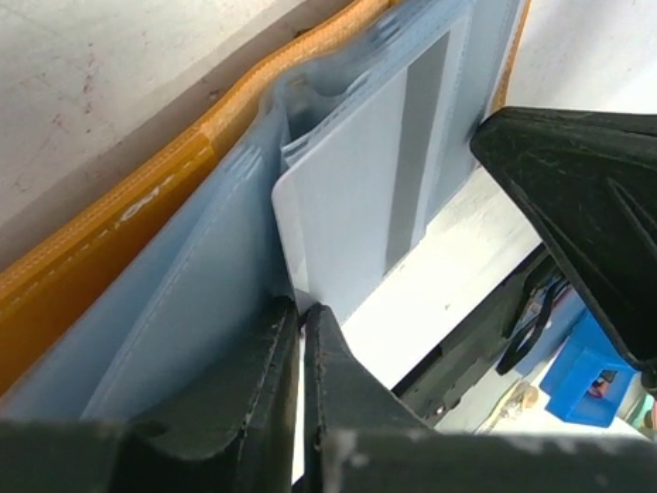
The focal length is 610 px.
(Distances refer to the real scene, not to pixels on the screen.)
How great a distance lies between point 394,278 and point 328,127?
12.1 cm

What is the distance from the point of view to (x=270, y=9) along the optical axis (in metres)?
0.10

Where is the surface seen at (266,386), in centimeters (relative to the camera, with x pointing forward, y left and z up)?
(9.2, 0.9, -2.1)

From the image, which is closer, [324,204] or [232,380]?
[232,380]

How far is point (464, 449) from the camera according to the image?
0.03m

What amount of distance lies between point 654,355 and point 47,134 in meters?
0.17

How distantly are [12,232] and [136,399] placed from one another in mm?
31

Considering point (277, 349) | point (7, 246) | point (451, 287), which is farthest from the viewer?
point (451, 287)

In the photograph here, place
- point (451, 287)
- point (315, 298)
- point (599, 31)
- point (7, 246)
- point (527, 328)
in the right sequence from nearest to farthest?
1. point (7, 246)
2. point (315, 298)
3. point (599, 31)
4. point (451, 287)
5. point (527, 328)

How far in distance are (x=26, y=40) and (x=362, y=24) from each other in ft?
0.19

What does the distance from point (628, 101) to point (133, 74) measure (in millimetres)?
329

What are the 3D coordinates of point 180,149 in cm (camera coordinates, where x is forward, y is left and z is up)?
(9.7, 2.4, 1.6)

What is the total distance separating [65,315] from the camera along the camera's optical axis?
0.321 ft

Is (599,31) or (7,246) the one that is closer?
(7,246)

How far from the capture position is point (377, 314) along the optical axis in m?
0.23

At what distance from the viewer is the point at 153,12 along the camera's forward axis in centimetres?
8.5

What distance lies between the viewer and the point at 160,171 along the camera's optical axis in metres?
0.10

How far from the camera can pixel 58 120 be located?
84mm

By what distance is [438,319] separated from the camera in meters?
0.31

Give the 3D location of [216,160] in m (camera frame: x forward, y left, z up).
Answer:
(0.102, 0.019, 0.014)

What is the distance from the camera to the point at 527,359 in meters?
0.70

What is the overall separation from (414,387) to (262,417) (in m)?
0.29

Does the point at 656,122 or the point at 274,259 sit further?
the point at 656,122
